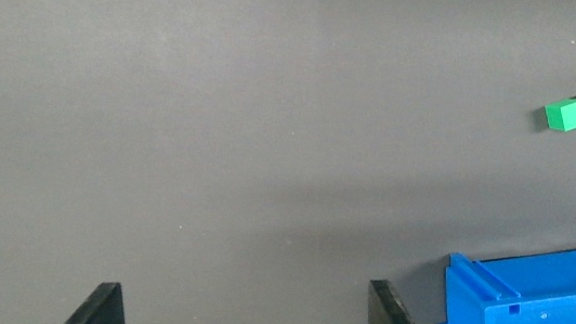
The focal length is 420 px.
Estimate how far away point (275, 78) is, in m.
0.58
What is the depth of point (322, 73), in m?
0.59
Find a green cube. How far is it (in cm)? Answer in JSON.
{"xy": [567, 114], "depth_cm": 57.1}
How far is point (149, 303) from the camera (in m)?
0.63
